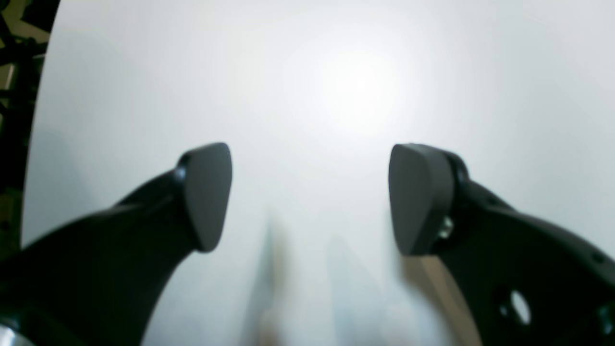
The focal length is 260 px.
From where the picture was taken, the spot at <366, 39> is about 17.3 centimeters away.
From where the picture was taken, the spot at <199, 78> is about 21.2 centimeters away.
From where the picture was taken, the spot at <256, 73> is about 19.6 centimeters away.
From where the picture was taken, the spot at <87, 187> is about 23.4 centimeters away.
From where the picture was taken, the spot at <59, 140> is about 25.4 centimeters away.
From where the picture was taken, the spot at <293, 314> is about 16.2 centimeters away.
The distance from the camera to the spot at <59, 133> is 25.5 centimeters.
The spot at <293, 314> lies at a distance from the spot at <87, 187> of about 21.9 centimeters.
